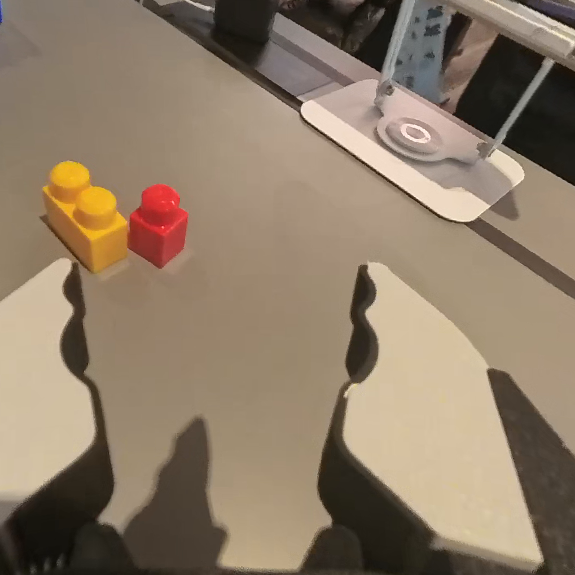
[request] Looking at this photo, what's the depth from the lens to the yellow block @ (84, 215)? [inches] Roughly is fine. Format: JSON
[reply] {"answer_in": 11}
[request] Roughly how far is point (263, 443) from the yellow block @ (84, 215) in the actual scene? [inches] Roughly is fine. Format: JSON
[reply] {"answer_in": 7}
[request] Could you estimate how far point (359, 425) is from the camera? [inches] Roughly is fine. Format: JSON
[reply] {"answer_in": 3}
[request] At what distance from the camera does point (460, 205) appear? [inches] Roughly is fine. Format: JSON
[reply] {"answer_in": 19}
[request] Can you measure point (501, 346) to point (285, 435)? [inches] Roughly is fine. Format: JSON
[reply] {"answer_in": 8}
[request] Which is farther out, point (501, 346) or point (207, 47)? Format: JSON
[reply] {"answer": "point (207, 47)"}
